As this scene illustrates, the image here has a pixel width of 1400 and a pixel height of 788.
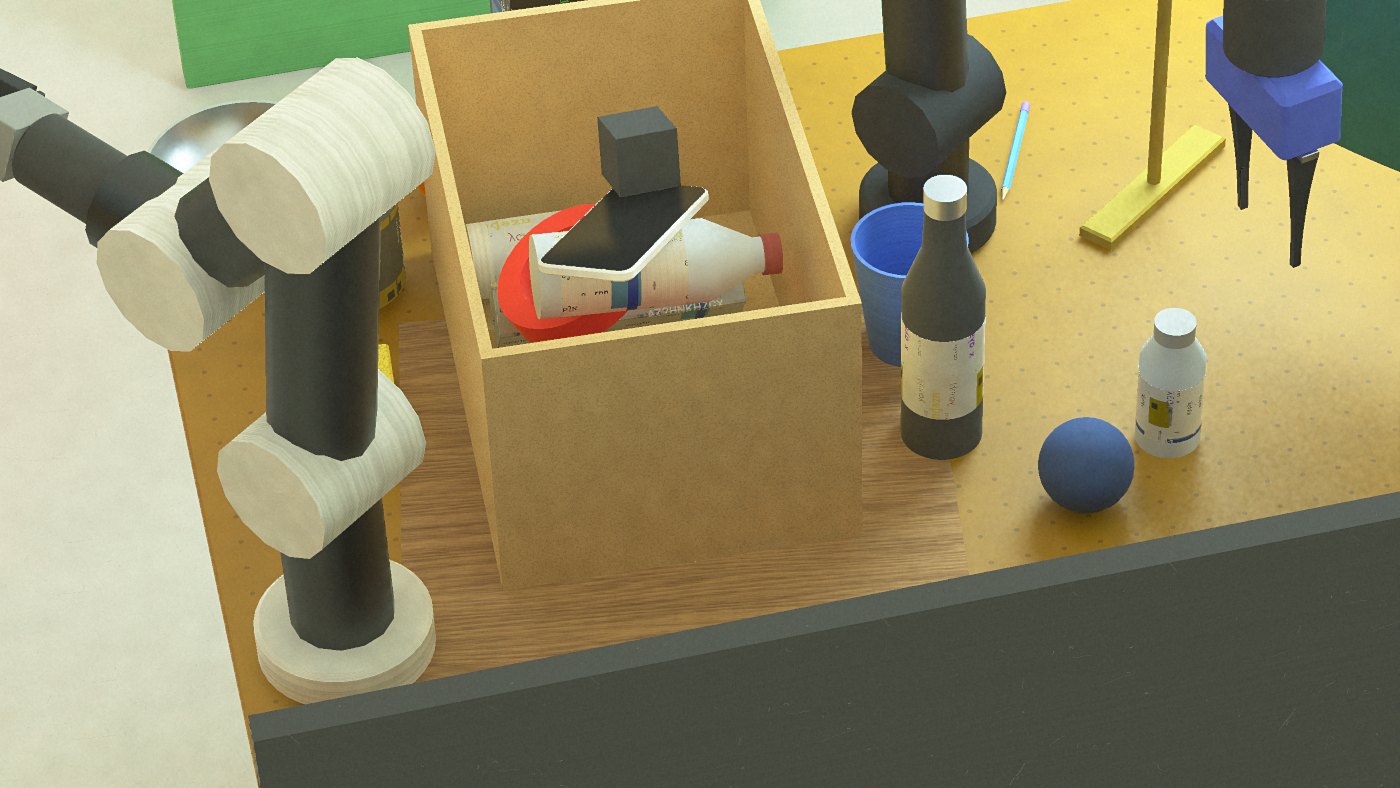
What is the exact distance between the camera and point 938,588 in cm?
213.4

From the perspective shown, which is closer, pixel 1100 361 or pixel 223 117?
pixel 1100 361

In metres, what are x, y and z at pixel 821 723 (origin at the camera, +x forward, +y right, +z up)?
(2.163, 0.069, -0.186)

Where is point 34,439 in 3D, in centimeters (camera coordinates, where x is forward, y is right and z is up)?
(386.1, -67.1, -4.6)

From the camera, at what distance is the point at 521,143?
291.6 centimetres

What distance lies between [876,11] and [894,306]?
5.175 feet

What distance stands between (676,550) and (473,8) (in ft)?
5.553

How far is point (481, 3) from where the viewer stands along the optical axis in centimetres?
429.3

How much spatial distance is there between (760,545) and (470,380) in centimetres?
23.7

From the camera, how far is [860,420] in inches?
104.69

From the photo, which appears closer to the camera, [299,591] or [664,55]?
[299,591]

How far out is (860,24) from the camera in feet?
14.207

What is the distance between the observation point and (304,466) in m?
2.482

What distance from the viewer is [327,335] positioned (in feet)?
7.904

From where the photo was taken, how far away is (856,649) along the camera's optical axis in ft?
6.985

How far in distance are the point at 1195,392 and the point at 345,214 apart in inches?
28.67

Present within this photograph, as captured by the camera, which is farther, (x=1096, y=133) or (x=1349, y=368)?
(x=1096, y=133)
